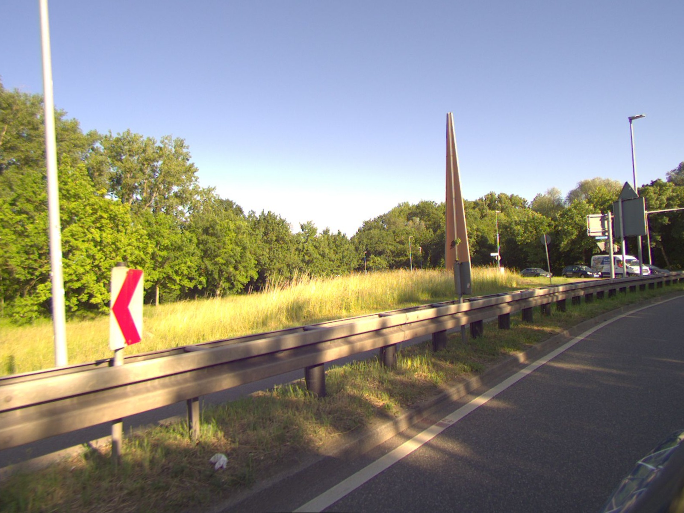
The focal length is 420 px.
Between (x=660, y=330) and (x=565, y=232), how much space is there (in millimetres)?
67221

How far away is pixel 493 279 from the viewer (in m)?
22.2

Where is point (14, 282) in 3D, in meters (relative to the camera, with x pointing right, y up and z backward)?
(-32.33, -2.52, -39.60)

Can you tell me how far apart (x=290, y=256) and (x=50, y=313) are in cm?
3867

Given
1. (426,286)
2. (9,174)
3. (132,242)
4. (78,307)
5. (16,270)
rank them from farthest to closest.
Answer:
(9,174) > (78,307) > (132,242) > (16,270) > (426,286)

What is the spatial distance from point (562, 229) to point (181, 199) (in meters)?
63.1

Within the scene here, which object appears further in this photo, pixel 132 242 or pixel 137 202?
pixel 137 202

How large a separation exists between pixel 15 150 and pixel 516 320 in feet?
219

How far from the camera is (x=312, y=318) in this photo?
1072 cm

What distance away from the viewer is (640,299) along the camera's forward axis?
1449 centimetres

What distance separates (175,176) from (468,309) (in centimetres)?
7075

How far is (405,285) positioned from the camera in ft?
56.5

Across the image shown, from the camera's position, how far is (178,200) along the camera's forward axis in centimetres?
6860

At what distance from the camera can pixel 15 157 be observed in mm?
53727

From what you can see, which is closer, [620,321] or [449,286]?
[620,321]

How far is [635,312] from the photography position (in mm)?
11913

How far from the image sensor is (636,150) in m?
22.6

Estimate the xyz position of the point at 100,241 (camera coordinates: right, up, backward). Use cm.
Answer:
(-2466, 146, -4150)

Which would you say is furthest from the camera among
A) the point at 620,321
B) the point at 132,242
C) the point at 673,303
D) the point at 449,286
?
the point at 132,242

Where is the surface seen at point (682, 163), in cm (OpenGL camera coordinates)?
(5848, 1547, -7781)

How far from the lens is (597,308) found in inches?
444

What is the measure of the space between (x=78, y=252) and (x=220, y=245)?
23.8 m

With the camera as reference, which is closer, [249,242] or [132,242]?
[132,242]
